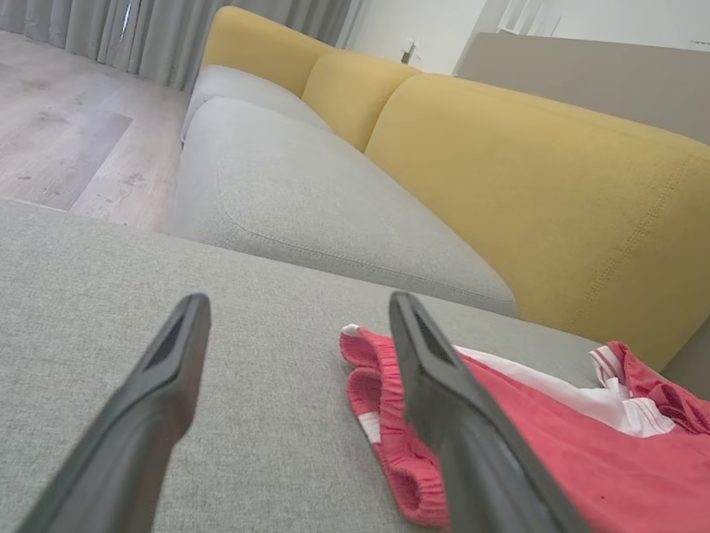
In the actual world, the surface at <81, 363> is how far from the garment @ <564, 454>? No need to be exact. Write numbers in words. twenty-seven centimetres
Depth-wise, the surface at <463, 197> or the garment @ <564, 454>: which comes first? the garment @ <564, 454>
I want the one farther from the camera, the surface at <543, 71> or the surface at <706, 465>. the surface at <543, 71>
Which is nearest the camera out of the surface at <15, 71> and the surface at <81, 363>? the surface at <81, 363>
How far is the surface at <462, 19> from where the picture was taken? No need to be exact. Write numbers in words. one hundred ninety-three centimetres
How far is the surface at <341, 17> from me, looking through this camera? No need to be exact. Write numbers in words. three hundred forty centimetres
